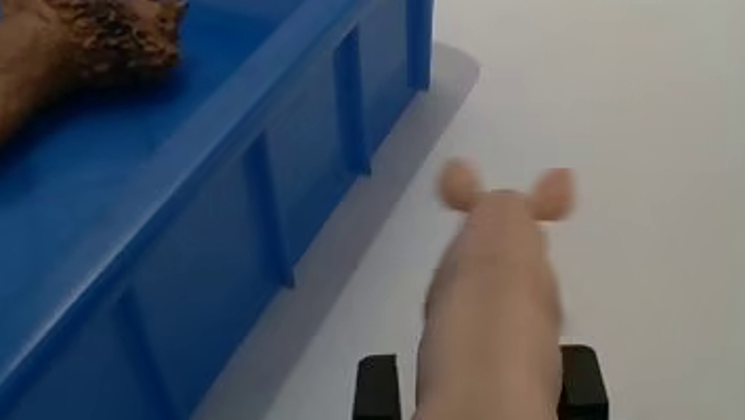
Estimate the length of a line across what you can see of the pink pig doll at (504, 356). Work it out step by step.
Real size ~ 2.8 cm
Endpoints: (419, 356), (562, 357)
Size in the image = sqrt((562 - 419)**2 + (357 - 356)**2) = 143 px
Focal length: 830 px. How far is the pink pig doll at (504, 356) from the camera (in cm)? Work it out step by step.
Distance from the camera = focal length * real size / size in the image = 830 * 2.8 / 143 = 16.3 cm
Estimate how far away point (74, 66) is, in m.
0.26
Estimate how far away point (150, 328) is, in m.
0.16
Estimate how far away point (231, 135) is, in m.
0.17
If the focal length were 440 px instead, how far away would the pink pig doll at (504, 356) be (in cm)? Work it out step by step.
Distance from the camera = focal length * real size / size in the image = 440 * 2.8 / 143 = 8.6 cm
